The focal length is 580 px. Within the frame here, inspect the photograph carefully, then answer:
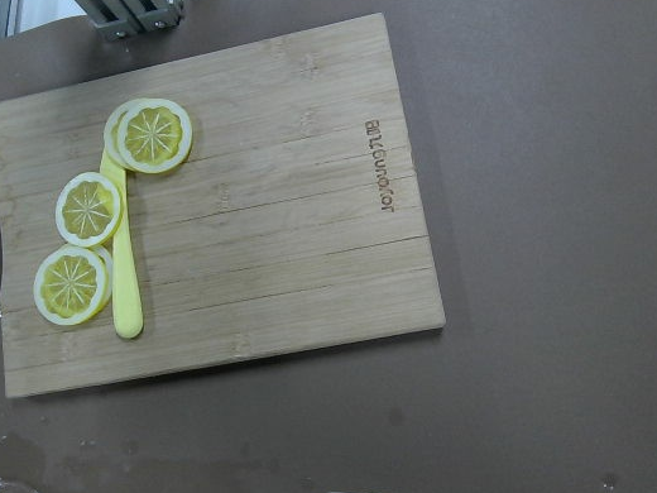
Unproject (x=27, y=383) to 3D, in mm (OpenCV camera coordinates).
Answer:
(-225, 102, 428)

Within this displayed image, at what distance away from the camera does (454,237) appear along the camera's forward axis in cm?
42.4

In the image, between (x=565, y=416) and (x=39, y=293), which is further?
(x=39, y=293)

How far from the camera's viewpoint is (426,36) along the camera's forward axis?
0.45 metres

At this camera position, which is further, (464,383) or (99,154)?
(99,154)

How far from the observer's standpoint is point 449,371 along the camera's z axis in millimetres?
407

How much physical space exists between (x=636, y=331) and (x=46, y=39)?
1.685 feet

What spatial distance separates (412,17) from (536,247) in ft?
0.66

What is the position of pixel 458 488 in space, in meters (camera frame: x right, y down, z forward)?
(0.087, 0.163, 0.392)

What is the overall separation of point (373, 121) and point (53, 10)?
16.36 inches

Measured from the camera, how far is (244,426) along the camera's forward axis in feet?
1.37

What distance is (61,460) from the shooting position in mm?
431

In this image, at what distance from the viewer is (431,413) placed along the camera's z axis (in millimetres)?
403

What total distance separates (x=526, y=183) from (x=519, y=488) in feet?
0.69

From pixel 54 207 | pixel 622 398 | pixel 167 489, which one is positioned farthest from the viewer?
pixel 54 207

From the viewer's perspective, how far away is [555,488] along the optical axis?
385 millimetres

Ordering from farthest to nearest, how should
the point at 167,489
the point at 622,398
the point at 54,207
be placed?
the point at 54,207 → the point at 167,489 → the point at 622,398

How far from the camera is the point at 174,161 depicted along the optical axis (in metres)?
0.44

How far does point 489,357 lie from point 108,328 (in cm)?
27.6

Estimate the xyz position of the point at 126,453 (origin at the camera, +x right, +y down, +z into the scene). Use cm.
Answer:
(-14.9, 15.3, 42.6)

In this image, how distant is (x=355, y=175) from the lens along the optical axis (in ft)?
1.39

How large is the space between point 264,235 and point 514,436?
0.22 meters

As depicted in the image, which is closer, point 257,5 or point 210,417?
point 210,417
